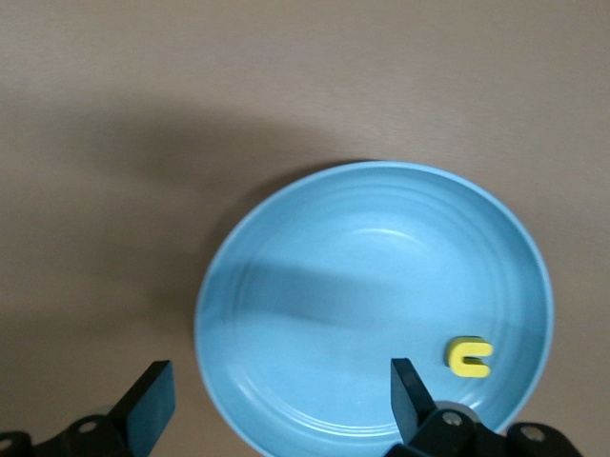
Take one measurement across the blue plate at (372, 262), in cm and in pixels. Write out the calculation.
True span ~ 19.2 cm
Edge pixels: (197, 345), (545, 271)
Span in the image = sqrt((545 - 197)**2 + (345 - 271)**2) = 356 px
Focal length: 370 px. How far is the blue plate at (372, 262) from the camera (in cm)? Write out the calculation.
Depth = focal length * true span / span in the image = 370 * 19.2 / 356 = 20.0 cm
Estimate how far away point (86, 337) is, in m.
0.226
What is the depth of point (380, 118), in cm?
19.9
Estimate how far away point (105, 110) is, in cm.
19.5
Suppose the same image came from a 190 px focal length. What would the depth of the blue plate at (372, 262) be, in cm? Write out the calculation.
Depth = focal length * true span / span in the image = 190 * 19.2 / 356 = 10.2 cm
